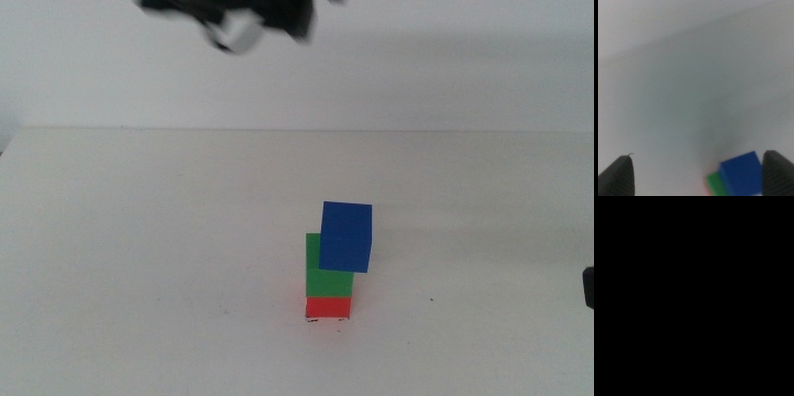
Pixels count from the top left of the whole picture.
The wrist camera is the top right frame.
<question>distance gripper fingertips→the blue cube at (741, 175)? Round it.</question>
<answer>The gap is 9 inches.</answer>
